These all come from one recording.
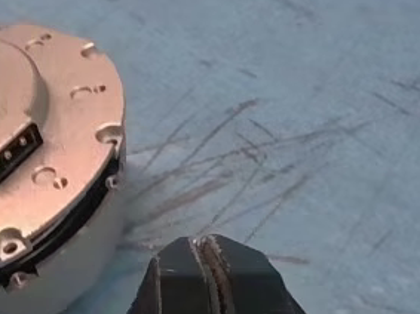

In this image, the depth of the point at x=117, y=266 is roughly 15.4 cm.
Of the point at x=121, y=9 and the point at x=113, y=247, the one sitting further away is the point at x=121, y=9.
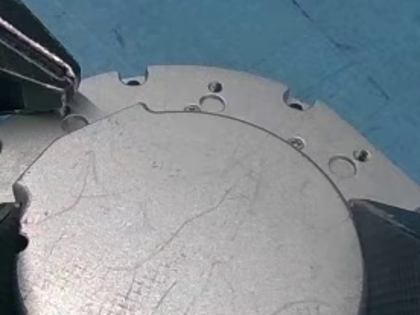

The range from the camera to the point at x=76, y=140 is 10.7 cm.
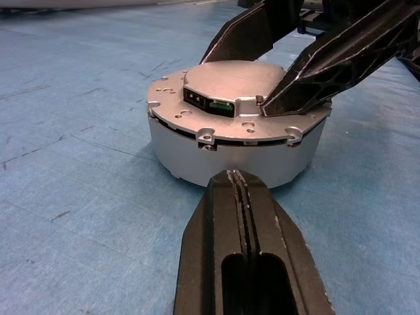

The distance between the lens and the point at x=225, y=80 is 12.4 cm.
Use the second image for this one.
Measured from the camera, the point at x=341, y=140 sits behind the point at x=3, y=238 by 3.3 cm.
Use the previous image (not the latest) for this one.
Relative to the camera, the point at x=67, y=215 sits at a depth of 9.8 cm.
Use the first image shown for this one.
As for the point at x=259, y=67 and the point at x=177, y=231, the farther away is the point at x=259, y=67.
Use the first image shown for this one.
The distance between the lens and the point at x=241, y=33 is 23.2 cm.
